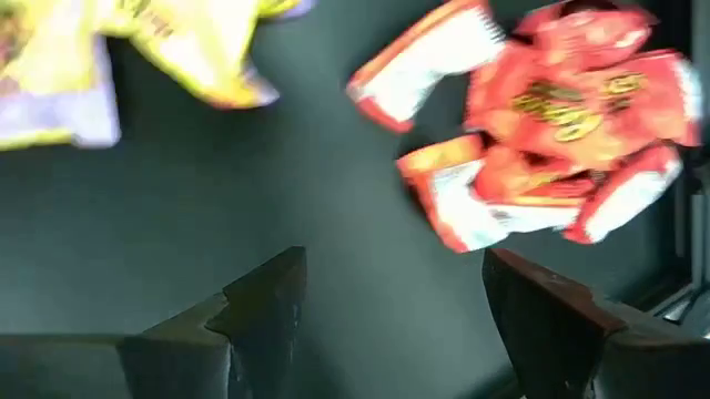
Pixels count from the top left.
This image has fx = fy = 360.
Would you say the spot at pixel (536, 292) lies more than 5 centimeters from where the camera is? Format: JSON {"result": true}
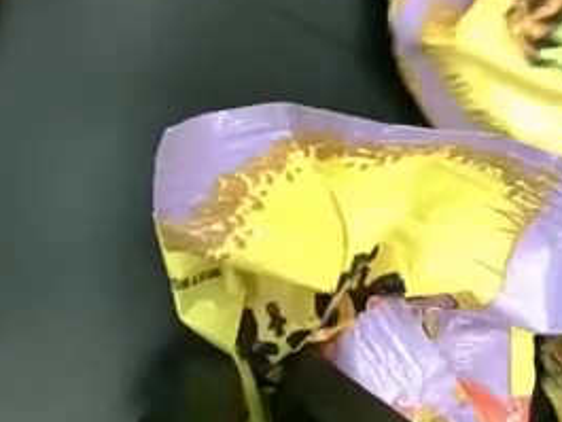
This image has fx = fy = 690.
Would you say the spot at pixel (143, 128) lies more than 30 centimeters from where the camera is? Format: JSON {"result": false}
